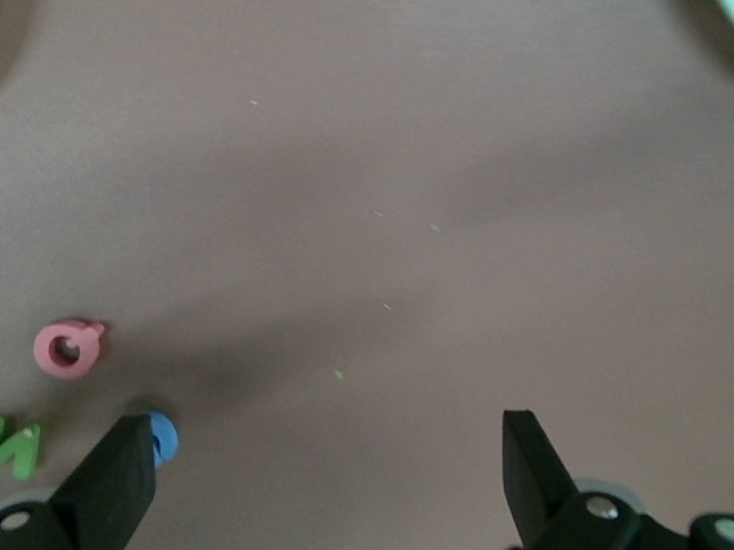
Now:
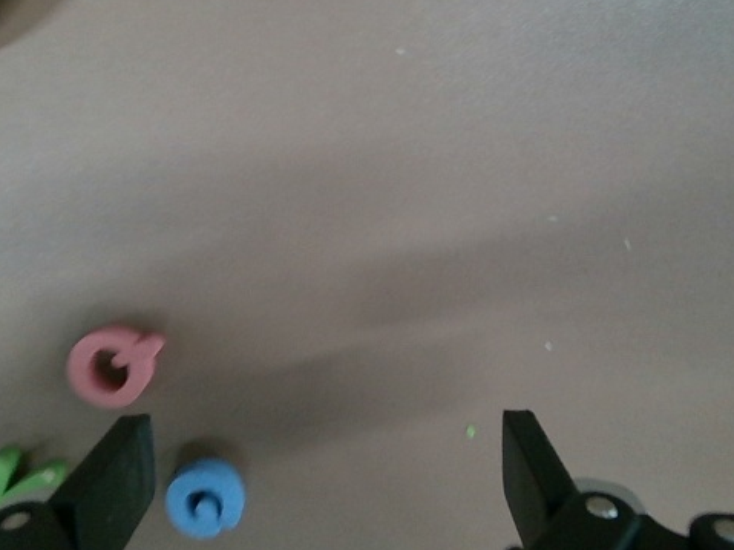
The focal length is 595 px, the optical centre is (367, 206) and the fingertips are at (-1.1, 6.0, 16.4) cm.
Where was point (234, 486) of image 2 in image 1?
[168, 428]
